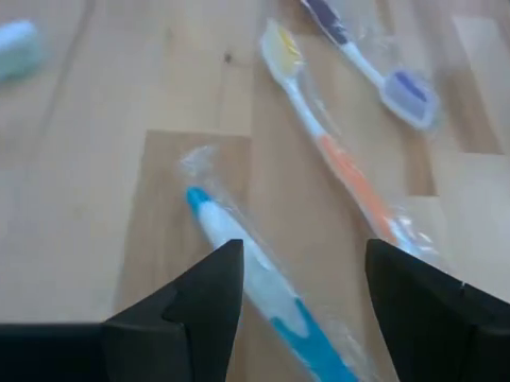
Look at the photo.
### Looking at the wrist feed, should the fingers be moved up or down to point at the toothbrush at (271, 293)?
down

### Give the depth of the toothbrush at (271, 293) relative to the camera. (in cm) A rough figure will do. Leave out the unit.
12

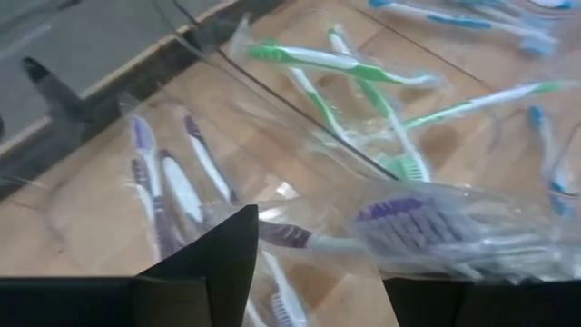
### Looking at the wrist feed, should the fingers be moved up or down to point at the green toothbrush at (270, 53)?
up

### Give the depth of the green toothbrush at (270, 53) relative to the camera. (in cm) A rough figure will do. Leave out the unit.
18

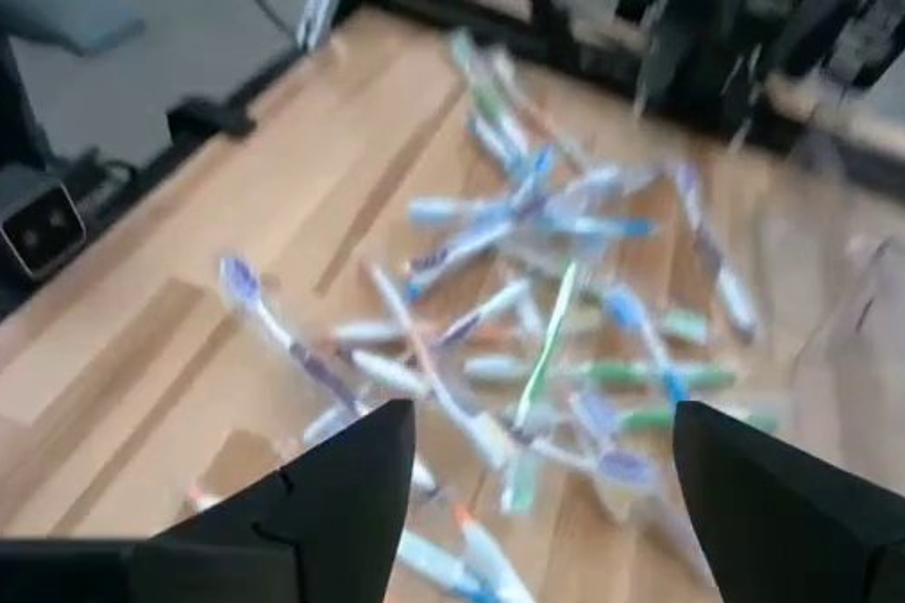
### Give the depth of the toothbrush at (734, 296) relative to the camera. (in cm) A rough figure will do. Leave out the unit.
44

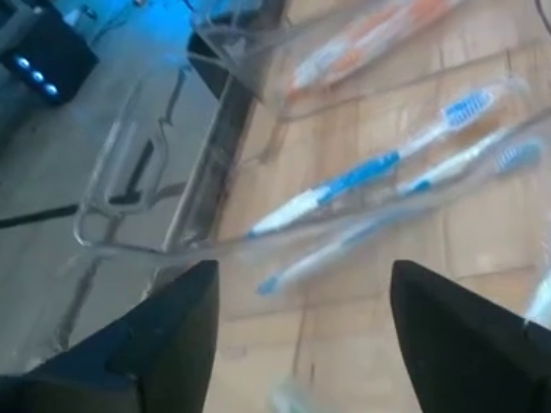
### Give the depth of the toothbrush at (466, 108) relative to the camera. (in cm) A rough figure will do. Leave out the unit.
30

